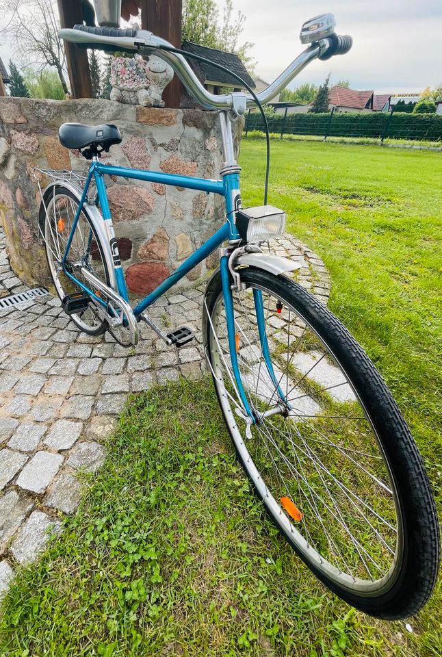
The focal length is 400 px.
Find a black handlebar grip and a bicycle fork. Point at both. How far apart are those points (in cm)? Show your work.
Black handlebar grip: at (107, 31), depth ≈ 70.2 cm
Bicycle fork: at (233, 351), depth ≈ 88.3 cm
Offset across the image ≈ 62.3 cm
Depth offset = 88.3 − 70.2 = 18.1 cm
Straight-line distance = √(offset across the image² + depth offset²) = √(62.3² + 18.1²) = 64.9 cm
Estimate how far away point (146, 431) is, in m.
1.023
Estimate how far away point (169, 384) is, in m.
1.159
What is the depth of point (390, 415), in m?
0.577
